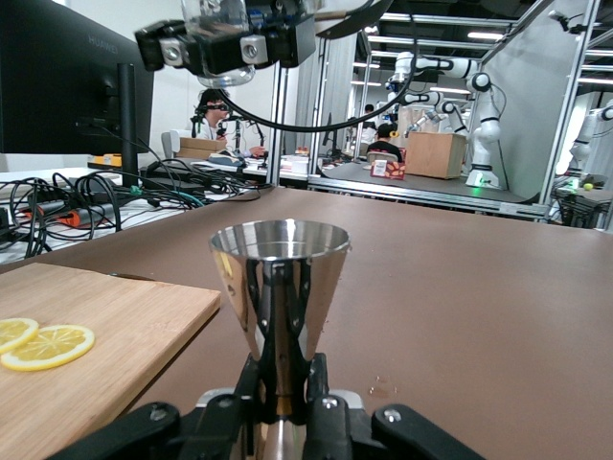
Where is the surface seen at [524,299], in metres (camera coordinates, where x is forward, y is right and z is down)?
(0.544, 0.316, 0.097)

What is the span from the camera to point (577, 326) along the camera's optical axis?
47.2 cm

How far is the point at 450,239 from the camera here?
889mm

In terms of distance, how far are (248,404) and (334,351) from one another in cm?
24.4

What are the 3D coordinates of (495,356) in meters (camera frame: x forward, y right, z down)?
(0.377, 0.190, 0.126)

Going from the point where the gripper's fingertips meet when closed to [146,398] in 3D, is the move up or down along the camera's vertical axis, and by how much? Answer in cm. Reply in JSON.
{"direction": "down", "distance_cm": 5.7}

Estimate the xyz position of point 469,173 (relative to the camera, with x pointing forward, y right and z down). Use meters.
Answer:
(2.639, 1.139, -0.428)

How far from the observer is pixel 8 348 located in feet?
0.891

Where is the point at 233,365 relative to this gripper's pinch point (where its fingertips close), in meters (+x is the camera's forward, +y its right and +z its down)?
(0.154, -0.056, 0.051)

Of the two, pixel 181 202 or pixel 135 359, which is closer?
pixel 135 359

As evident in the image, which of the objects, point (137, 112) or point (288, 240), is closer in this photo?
point (288, 240)

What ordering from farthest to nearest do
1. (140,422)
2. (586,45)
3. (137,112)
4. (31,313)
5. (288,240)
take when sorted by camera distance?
(586,45) > (137,112) > (31,313) > (288,240) > (140,422)

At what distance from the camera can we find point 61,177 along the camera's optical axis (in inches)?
30.15

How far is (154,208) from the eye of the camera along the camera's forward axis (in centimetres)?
90.3

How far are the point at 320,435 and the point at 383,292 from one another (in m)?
0.432

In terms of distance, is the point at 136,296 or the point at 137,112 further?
the point at 137,112

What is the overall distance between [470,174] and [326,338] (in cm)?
253.3

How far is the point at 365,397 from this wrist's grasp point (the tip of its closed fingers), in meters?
0.158

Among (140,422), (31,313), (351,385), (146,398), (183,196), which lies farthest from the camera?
(183,196)

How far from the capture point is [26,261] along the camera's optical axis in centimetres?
48.7

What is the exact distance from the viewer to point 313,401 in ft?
0.395

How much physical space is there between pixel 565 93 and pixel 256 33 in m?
1.933

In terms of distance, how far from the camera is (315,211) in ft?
3.465

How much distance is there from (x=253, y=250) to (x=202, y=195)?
3.233 ft

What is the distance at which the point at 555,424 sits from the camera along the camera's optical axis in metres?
0.288

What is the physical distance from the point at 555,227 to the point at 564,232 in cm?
7.1

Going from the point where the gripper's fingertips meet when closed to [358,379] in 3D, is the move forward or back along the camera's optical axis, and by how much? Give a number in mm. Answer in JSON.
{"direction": "forward", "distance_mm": 154}
